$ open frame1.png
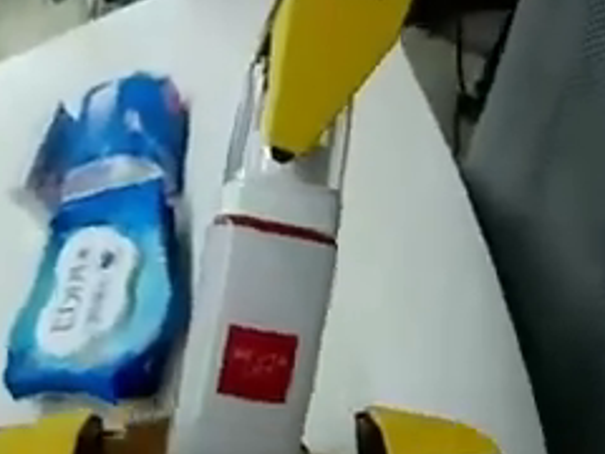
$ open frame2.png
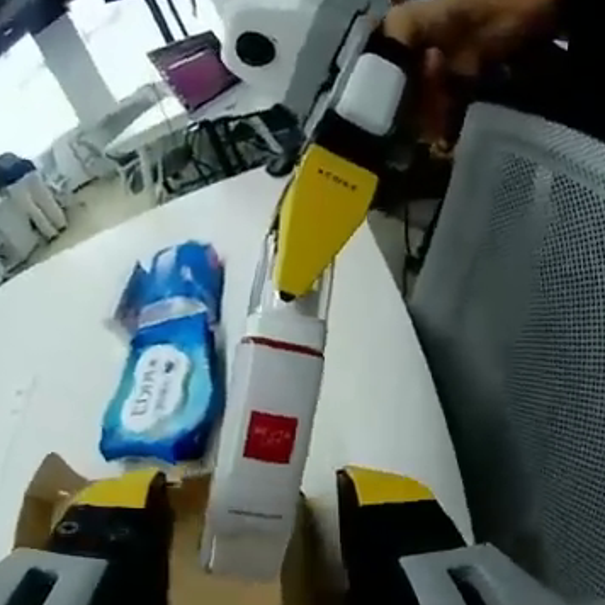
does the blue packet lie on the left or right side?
left
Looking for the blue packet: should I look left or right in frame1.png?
left
